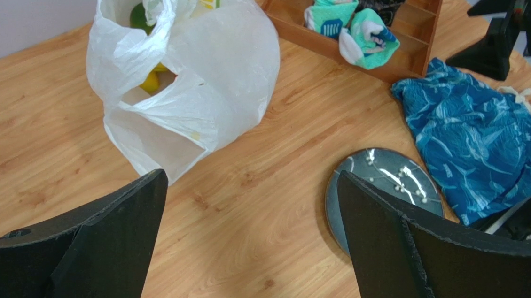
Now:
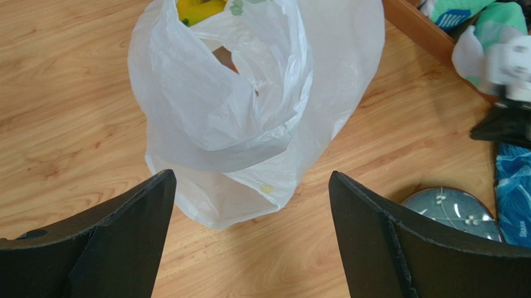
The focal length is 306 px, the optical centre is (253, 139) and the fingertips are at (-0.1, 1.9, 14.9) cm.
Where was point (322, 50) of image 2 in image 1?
[231, 56]
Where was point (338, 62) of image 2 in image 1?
[246, 63]
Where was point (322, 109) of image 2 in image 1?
[241, 97]
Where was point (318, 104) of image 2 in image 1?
[236, 92]
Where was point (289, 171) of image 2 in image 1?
[208, 119]
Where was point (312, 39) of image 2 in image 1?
[220, 49]
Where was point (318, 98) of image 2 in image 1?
[235, 88]
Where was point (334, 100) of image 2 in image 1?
[249, 89]
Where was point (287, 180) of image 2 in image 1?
[209, 128]
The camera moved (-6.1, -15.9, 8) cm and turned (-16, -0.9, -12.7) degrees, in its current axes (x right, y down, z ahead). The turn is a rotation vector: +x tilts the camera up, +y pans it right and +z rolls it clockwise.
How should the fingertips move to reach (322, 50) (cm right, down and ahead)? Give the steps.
Same point in image 1: (231, 56)
Lens distortion: small
Corrected for the turn = (231, 56) rotated by (16, 0.9, 12.7) degrees = (265, -48)
Parallax in y = -48 - 50 = -98 px
Pixels from centre = -48 - 139 = -187 px
Depth = (focal length × move down - pixels from centre × move ahead) / parallax = (306 × (-15.9) - (-187) × 8) / (-98) = (-4865.4 - (-1496)) / (-98) = -3369.4 / (-98) = 34.4 cm
Right of the camera = (x - centre x) × depth / focal length = (322 - 253) × 34.4 / 306 = 7.8 cm
Down from the camera = (y - centre y) × depth / focal length = (50 - 139) × 34.4 / 306 = -10.0 cm
From the fingertips = (right, down, depth) - fingertips = (7.8, -10.0, 34.4) - (-0.1, 1.9, 14.9) = (7.9, -11.9, 19.5) cm
Between the fingers? no
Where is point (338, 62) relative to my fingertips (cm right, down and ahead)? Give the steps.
Same point in image 1: (246, 63)
Lens distortion: small
Corrected for the turn = (246, 63) rotated by (16, 0.9, 12.7) degrees = (279, -36)
Parallax in y = -36 - 62 = -98 px
Pixels from centre = -36 - 139 = -175 px
Depth = (focal length × move down - pixels from centre × move ahead) / parallax = (306 × (-15.9) - (-175) × 8) / (-98) = (-4865.4 - (-1400)) / (-98) = -3465.4 / (-98) = 35.4 cm
Right of the camera ≈ 9.9 cm
Down from the camera ≈ -9.1 cm
From the fingertips = (right, down, depth) - fingertips = (9.9, -9.1, 35.4) - (-0.1, 1.9, 14.9) = (10.0, -11.0, 20.5) cm
Between the fingers? no
